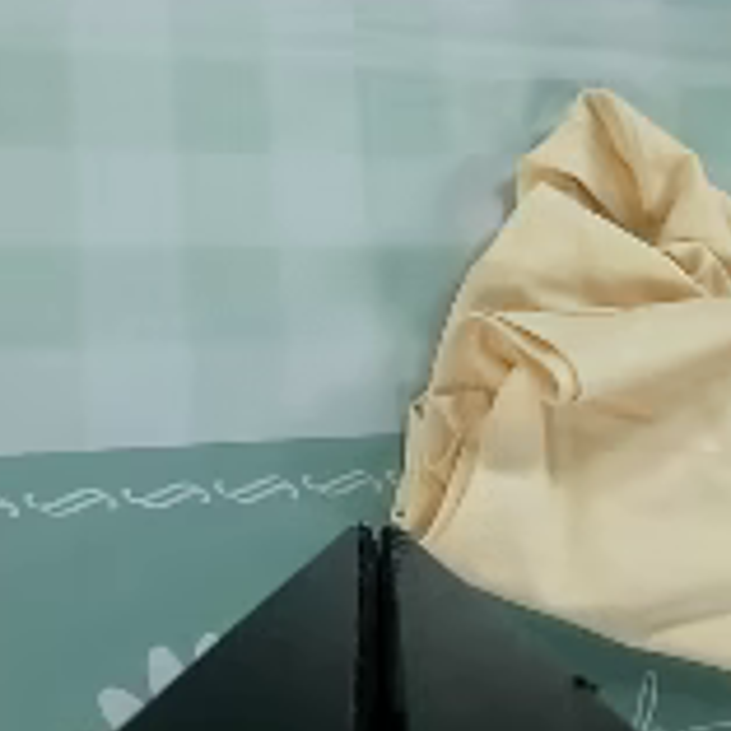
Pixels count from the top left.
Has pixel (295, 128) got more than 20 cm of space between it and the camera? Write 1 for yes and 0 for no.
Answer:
1
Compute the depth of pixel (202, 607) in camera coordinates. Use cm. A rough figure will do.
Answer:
41 cm
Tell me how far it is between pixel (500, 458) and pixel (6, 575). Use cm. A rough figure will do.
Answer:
19 cm
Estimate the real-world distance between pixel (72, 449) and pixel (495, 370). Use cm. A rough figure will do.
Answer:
17 cm
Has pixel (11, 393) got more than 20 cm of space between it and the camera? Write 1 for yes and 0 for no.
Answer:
1
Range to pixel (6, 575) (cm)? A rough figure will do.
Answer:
40 cm
